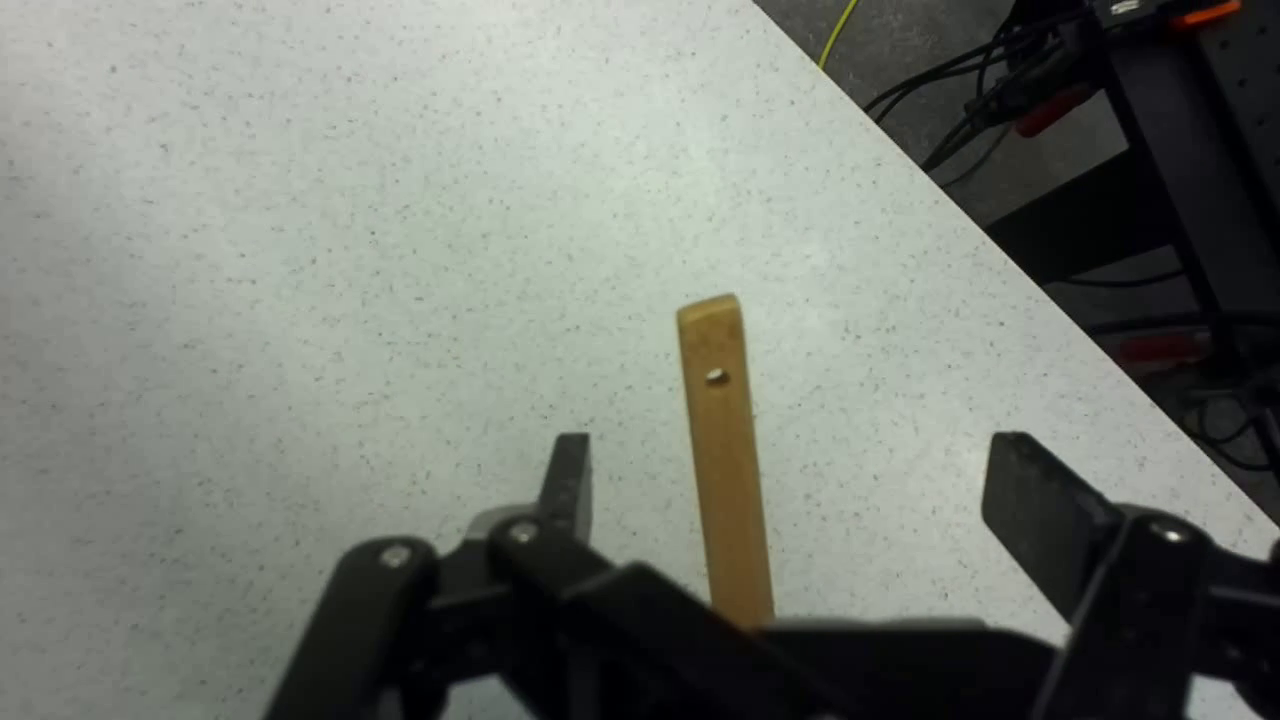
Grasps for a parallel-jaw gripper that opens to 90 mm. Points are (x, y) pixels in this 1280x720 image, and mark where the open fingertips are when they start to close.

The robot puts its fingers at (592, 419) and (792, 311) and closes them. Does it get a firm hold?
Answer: Yes

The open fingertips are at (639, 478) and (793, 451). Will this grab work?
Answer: Yes

